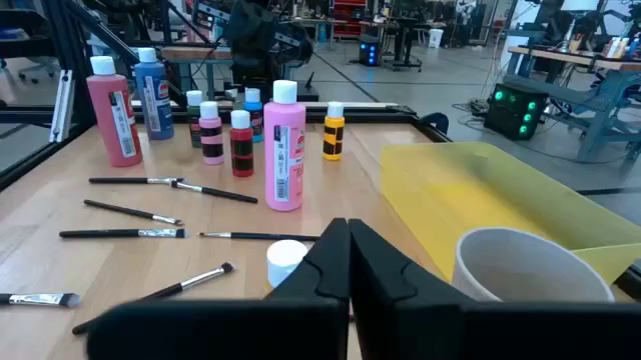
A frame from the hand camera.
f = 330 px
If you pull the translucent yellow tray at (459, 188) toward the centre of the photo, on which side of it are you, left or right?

Left

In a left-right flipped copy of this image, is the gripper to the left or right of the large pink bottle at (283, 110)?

Left

